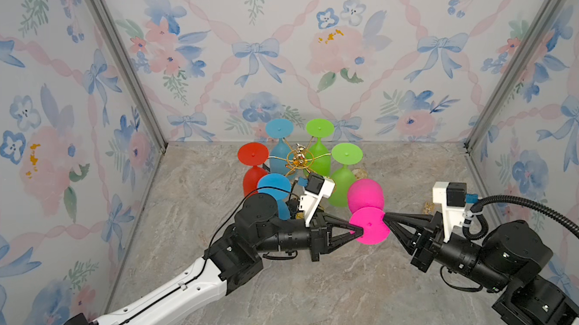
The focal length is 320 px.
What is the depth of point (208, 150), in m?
1.214
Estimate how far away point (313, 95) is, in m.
1.110
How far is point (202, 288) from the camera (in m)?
0.494
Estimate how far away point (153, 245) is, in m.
0.971
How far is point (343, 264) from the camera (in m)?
0.935
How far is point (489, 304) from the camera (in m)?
0.863
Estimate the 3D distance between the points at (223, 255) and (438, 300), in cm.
63.4
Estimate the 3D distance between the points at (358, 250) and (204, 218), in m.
0.491
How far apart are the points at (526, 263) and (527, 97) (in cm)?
75.9
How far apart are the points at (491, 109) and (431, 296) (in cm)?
67.6
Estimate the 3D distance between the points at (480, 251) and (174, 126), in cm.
107.3
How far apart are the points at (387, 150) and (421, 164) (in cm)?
13.1
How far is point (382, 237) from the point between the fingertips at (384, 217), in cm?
4.2
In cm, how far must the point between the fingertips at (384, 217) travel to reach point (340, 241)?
9.2
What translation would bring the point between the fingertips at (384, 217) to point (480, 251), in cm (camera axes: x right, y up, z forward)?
12.2, -4.2, -9.2
